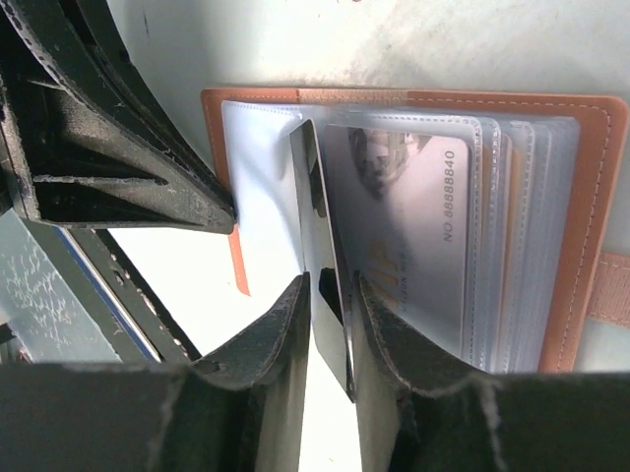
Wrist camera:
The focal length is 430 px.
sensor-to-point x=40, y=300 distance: 50.5 centimeters
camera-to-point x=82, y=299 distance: 40.1 centimeters
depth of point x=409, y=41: 12.4 centimeters
